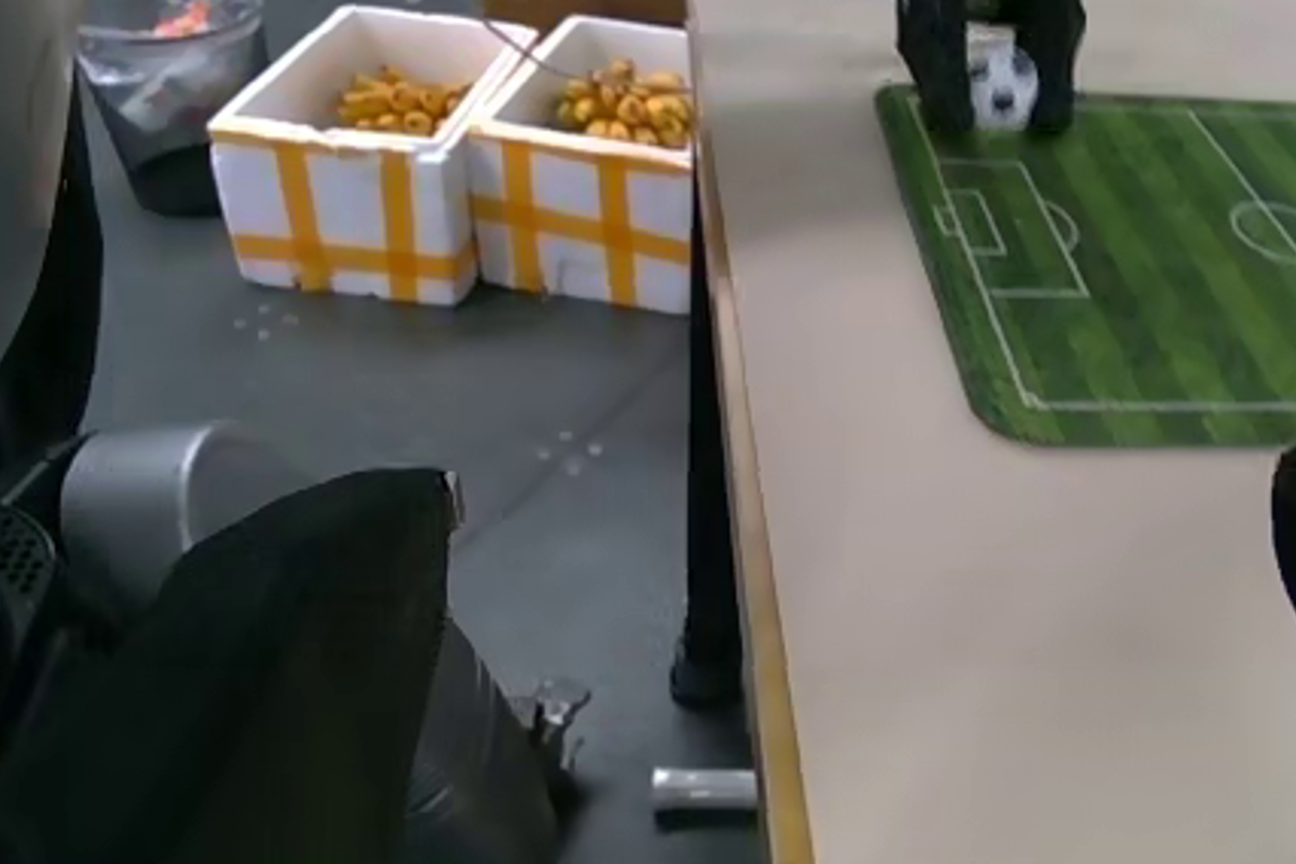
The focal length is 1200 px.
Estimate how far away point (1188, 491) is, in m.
0.265
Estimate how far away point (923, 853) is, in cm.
19.0
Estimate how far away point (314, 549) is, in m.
0.078
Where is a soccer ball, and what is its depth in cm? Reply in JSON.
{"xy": [1002, 71], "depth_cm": 39.1}
